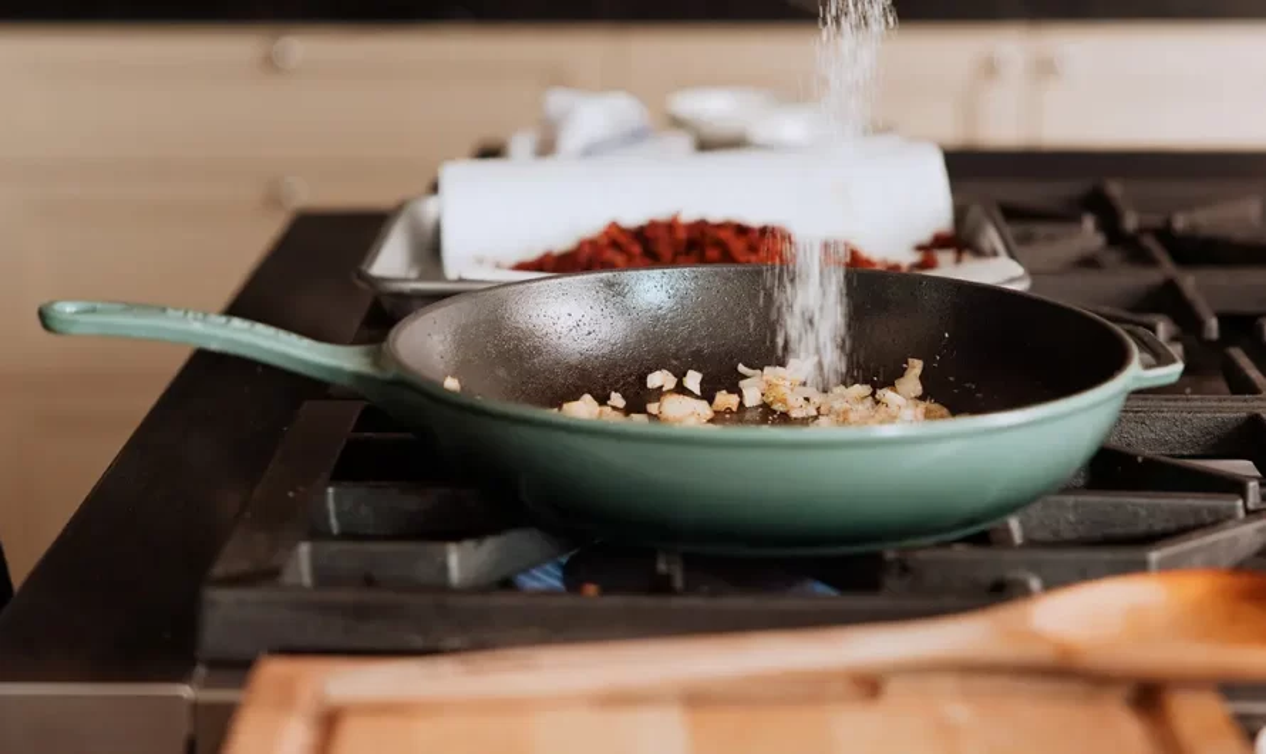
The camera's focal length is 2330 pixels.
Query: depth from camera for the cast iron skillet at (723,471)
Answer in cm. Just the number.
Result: 78.3
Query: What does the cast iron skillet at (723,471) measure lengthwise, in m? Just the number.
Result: 0.413
